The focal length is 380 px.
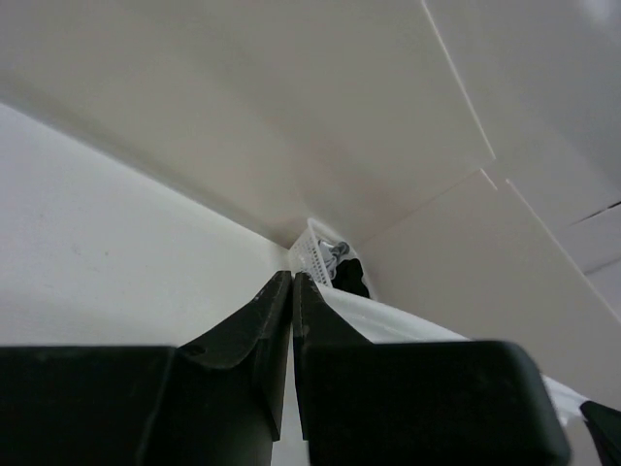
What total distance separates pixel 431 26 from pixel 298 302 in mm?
662

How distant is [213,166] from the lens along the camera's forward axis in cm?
73.9

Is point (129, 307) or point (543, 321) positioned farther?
point (543, 321)

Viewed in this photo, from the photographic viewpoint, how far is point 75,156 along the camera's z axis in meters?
0.576

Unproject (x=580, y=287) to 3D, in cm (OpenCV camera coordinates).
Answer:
(55.0, 9.8, 74.2)

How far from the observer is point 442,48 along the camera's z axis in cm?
65.6

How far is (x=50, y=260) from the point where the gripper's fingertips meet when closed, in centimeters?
43.3

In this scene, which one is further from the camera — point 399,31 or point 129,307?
point 399,31

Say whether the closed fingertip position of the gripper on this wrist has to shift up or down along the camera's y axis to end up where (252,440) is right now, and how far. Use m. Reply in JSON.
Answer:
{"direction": "down", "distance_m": 0.018}

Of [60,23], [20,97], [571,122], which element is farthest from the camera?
[571,122]

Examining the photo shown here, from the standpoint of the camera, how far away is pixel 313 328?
0.088 meters

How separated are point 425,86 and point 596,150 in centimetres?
62.9

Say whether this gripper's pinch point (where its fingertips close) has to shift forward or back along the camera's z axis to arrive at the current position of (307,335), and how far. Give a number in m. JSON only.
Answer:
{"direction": "back", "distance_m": 0.066}

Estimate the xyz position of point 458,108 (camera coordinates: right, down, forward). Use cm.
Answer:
(32.0, -26.8, 77.5)

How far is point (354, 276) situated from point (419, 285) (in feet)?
0.547

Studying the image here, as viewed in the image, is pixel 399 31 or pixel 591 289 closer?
pixel 399 31

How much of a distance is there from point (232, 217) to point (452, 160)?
1.771 feet

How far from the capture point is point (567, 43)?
28.74 inches

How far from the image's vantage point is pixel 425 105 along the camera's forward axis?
29.43 inches

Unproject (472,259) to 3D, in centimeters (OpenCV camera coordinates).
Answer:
(40.3, 5.1, 90.0)

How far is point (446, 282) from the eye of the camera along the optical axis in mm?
921

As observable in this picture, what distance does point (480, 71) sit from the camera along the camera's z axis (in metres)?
0.732

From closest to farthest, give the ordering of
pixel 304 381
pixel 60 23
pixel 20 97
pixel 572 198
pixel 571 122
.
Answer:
pixel 304 381, pixel 60 23, pixel 20 97, pixel 571 122, pixel 572 198

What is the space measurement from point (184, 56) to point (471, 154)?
68.1cm

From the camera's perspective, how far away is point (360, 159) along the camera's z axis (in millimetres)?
828

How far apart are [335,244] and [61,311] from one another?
27.56 inches

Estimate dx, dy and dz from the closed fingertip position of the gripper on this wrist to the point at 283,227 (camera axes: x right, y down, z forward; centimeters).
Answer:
(-4.5, -4.4, 80.9)
